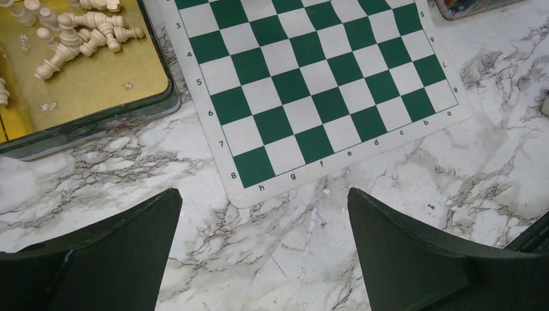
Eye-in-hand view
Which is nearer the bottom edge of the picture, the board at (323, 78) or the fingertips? the fingertips
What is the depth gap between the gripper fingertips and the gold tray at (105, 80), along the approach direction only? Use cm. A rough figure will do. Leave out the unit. 18
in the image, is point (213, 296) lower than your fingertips yes
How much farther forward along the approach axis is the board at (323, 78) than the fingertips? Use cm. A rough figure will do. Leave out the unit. 21
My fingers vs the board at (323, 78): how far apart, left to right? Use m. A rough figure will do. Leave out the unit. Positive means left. -0.07
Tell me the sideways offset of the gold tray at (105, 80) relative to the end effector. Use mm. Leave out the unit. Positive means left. +175
